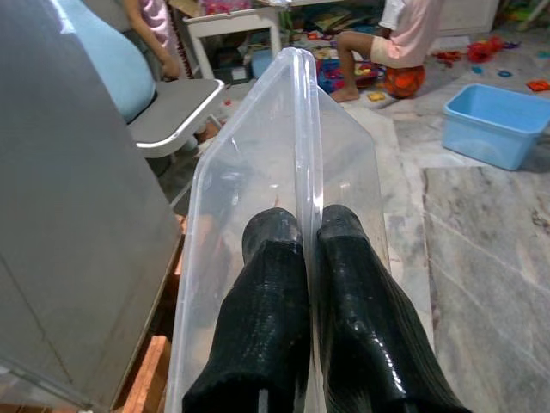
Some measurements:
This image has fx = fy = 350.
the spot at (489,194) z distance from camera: 116.5 cm
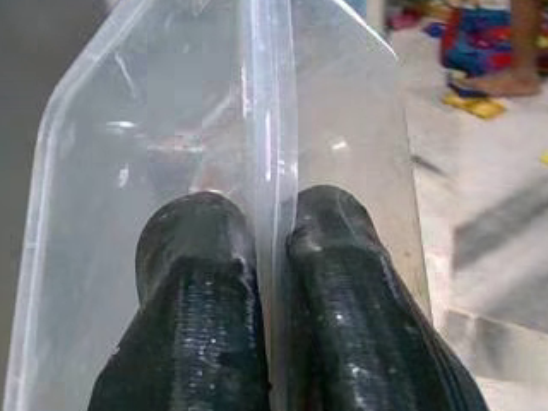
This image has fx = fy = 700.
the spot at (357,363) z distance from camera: 6.3 cm
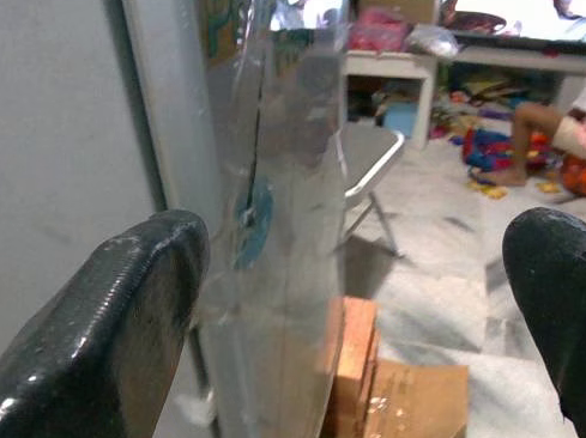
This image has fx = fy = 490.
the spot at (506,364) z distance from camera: 113.8 cm
